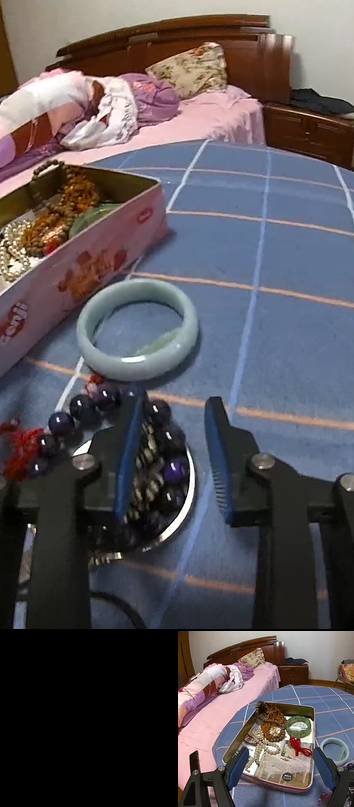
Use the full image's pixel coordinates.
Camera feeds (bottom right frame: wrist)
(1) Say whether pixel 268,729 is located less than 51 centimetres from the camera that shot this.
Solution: yes
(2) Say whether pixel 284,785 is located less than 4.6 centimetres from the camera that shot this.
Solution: no
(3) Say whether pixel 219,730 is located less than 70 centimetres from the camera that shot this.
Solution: yes
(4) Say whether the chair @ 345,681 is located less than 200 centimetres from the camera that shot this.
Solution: yes
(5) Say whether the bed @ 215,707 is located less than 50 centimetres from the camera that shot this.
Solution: no
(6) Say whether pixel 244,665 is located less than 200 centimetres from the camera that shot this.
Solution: yes
